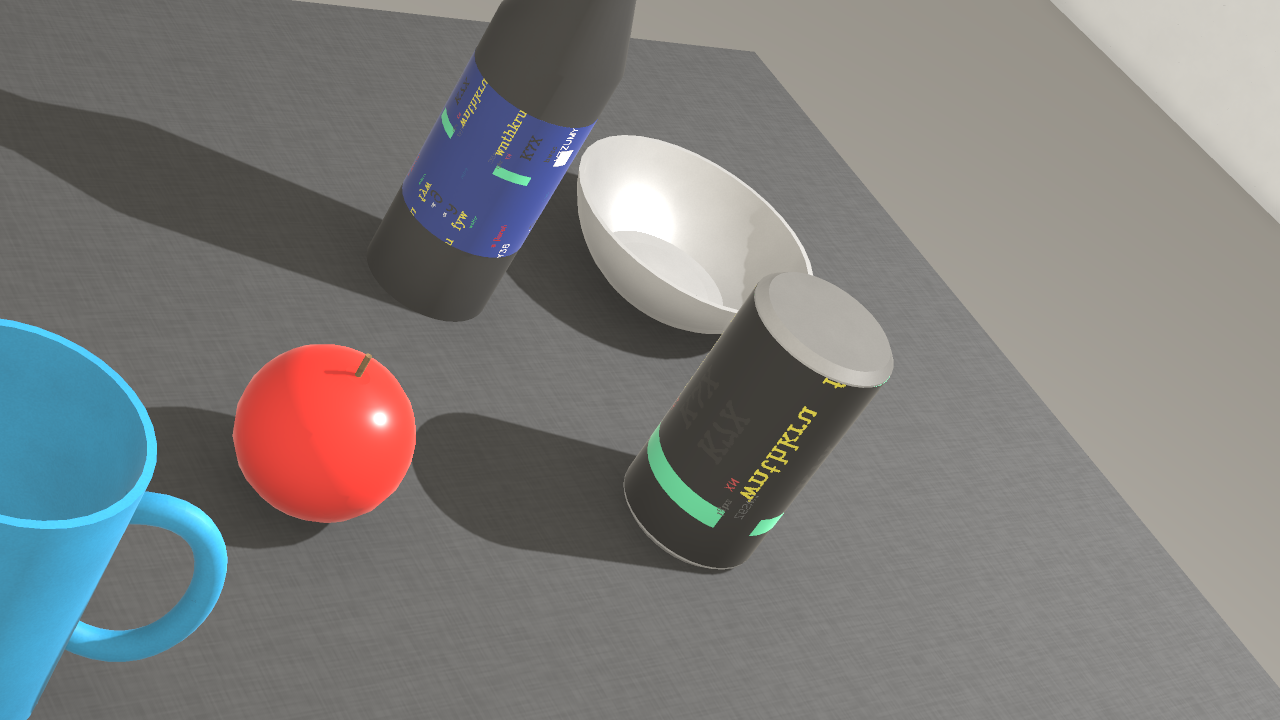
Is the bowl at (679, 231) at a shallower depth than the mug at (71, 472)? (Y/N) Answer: N.
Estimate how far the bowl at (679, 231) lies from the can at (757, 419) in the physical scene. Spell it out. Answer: Two hundred fifty-three millimetres.
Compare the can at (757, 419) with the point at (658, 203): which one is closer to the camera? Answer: The can at (757, 419).
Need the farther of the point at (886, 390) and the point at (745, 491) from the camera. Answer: The point at (886, 390).
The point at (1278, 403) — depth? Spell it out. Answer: Three thousand three hundred sixty-six millimetres.
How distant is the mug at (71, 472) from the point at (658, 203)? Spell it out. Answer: Four hundred sixty-six millimetres.
